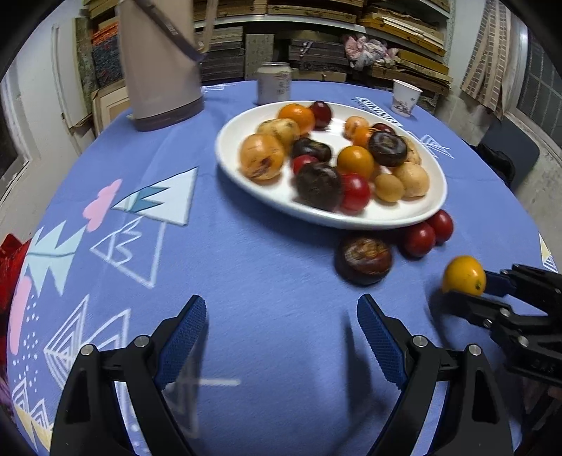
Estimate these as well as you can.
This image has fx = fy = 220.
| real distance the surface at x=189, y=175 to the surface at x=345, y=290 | 19.8 cm |
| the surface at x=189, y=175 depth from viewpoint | 21.9 cm |
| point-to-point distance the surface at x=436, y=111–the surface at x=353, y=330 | 198.2 cm |
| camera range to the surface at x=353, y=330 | 12.7 cm |
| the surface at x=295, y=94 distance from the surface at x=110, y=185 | 42.6 cm |
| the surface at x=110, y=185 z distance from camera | 21.4 cm |
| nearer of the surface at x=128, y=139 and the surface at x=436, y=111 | the surface at x=128, y=139 |
